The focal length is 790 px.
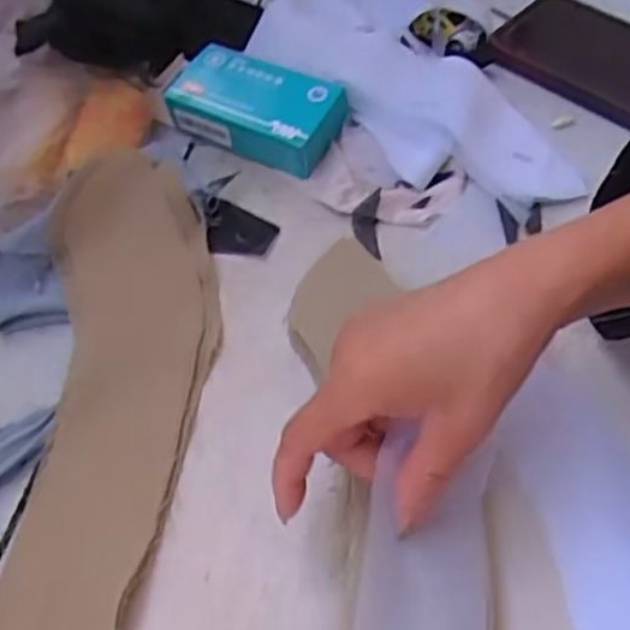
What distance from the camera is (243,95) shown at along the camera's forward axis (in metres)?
0.481

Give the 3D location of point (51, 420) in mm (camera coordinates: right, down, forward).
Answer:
(-130, 52, 387)

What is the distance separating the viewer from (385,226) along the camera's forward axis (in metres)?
0.459

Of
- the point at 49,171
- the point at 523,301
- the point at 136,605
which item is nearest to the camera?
the point at 523,301

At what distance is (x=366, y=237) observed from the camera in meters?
0.453

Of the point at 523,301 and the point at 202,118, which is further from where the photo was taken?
the point at 202,118

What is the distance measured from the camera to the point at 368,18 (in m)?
0.534

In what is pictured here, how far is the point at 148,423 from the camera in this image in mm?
390

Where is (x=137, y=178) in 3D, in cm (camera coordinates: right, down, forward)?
(-10.5, -8.1, 46.5)

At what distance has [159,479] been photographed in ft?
1.213

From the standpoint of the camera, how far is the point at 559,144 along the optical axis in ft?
1.602

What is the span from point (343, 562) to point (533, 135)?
28.9cm

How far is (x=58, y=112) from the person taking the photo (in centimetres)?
46.1

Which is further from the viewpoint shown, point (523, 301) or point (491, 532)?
point (491, 532)

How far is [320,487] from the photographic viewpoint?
1.189ft

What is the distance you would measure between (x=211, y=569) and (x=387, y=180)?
0.247 metres

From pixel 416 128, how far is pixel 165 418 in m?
0.232

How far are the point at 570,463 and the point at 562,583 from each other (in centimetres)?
5.8

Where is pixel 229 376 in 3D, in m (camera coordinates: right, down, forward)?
(-0.044, 0.032, 0.407)

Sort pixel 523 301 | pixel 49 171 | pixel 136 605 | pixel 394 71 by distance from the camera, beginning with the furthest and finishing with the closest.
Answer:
1. pixel 394 71
2. pixel 49 171
3. pixel 136 605
4. pixel 523 301

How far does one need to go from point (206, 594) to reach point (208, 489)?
0.048 metres

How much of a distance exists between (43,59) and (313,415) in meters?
0.296

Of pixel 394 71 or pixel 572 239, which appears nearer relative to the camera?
pixel 572 239
